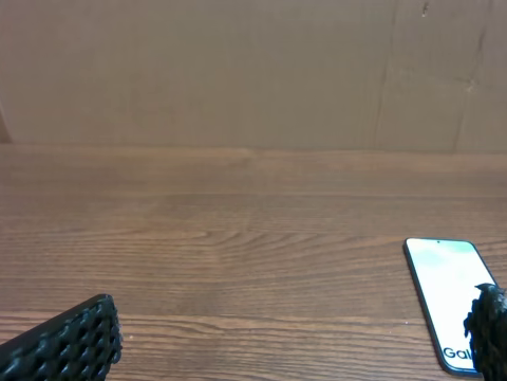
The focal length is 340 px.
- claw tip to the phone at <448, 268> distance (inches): 11.9
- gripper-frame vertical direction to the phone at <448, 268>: down
